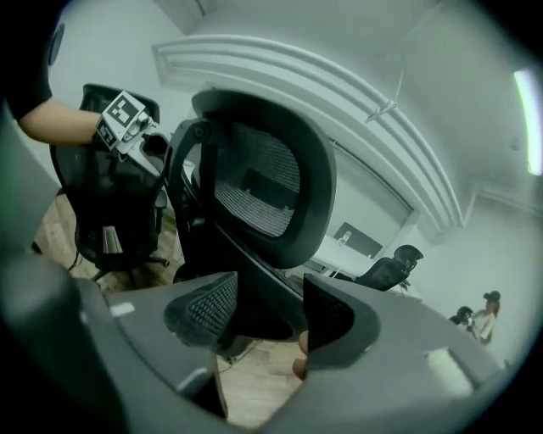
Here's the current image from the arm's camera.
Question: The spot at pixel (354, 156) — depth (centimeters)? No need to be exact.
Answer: 134 cm

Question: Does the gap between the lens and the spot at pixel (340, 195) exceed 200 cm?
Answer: No

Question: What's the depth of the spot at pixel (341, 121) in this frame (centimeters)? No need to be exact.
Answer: 108 cm

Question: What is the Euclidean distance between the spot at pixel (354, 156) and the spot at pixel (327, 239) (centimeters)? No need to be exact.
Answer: 107 cm

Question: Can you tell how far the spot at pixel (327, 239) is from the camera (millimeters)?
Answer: 1289 mm

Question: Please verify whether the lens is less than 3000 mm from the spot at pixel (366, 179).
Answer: Yes

